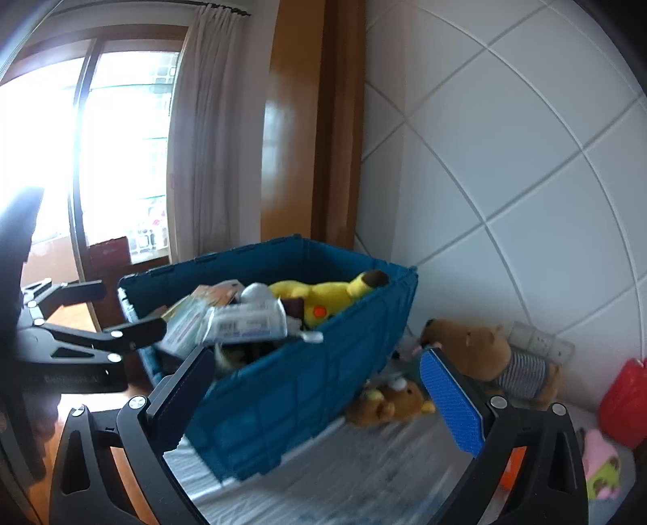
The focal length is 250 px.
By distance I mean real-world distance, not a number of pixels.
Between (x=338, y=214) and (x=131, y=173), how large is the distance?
132.2 cm

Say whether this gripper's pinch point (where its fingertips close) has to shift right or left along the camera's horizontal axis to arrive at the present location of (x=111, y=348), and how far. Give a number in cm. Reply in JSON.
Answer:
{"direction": "left", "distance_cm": 11.5}

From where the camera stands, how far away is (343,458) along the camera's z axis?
407 millimetres

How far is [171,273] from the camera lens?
498mm

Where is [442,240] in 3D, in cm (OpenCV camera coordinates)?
(39.1, -11.0, 71.7)

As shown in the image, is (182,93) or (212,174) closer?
(182,93)

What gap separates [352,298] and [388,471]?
38.1 centimetres

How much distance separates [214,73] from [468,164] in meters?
1.458

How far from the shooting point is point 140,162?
113.3cm

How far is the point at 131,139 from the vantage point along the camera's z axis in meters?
1.028

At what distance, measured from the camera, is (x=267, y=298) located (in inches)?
14.91

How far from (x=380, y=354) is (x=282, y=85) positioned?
39.76 inches

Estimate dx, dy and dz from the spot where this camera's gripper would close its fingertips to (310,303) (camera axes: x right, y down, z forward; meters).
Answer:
(-0.018, 0.022, 0.372)

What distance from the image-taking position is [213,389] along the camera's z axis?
8.20 inches

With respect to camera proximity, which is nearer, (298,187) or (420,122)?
(420,122)

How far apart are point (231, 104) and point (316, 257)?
124.9 cm

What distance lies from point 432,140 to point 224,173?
1.252 metres

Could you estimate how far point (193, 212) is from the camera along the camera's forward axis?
4.137 feet

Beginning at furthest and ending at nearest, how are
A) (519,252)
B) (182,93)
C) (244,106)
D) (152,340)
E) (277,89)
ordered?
(244,106) → (182,93) → (277,89) → (519,252) → (152,340)

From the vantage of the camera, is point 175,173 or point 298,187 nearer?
point 298,187

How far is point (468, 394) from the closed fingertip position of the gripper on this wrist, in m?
0.079

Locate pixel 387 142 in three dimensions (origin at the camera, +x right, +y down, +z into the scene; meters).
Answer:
(0.234, -0.455, 0.747)

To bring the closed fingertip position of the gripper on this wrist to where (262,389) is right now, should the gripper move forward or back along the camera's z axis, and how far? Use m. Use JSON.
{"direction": "forward", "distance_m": 0.114}

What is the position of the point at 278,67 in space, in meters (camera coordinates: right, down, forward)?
(-0.172, -0.872, 0.764)

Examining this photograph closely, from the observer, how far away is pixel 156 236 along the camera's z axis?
4.720ft

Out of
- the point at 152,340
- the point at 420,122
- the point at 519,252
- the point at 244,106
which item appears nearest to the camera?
the point at 152,340

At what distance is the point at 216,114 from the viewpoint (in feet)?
3.914
